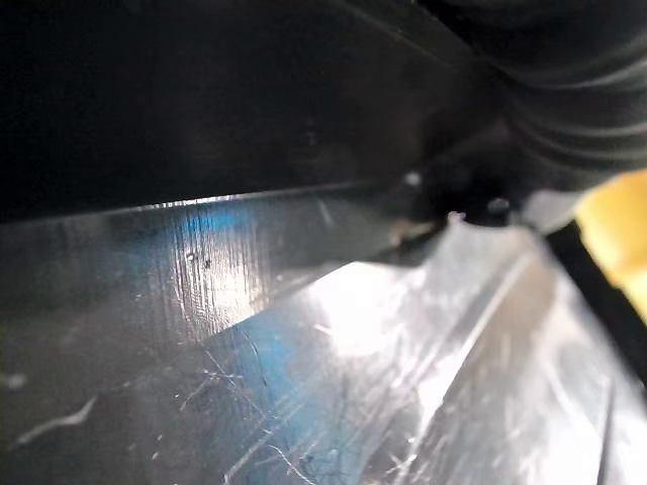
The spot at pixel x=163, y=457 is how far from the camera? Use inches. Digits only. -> 2.5
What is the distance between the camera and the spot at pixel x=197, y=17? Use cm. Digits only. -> 7.3
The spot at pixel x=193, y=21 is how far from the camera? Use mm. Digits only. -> 76
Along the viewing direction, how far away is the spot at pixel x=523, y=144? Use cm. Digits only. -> 9.1
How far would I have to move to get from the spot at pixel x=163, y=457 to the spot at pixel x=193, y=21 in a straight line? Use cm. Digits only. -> 10.1
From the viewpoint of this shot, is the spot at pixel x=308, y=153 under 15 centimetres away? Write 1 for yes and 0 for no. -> 1
